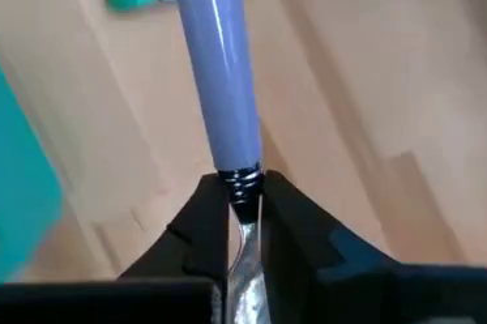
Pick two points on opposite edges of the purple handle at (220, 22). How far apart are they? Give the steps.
Real size ≈ 1.2 cm
Endpoints: (184, 29), (243, 19)
Size in the image = √((243 − 184)² + (29 − 19)²) = 60 px
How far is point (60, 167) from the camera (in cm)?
22.7
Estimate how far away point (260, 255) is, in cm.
8.4
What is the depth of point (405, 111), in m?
0.20
